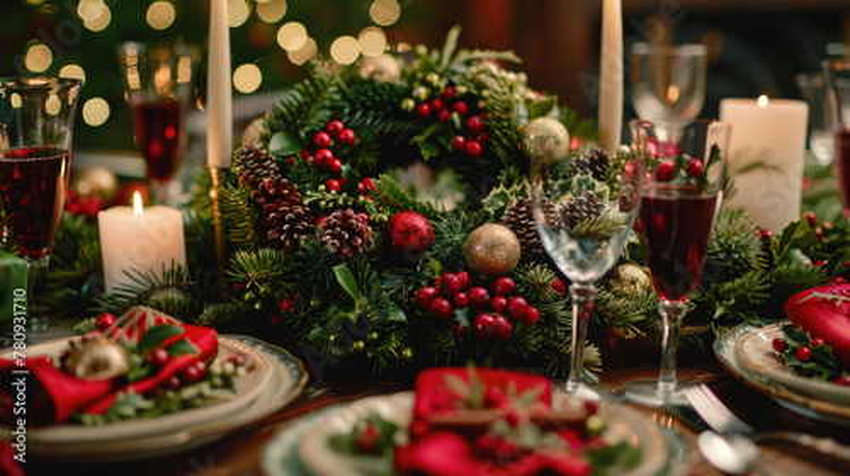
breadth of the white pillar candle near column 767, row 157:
0.066 meters
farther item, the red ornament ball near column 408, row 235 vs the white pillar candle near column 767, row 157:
The white pillar candle
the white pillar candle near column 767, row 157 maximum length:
0.119 meters
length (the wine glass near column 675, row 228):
0.199 meters
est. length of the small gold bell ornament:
0.040 meters
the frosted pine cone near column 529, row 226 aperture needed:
0.044 meters
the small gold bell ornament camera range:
0.768 meters
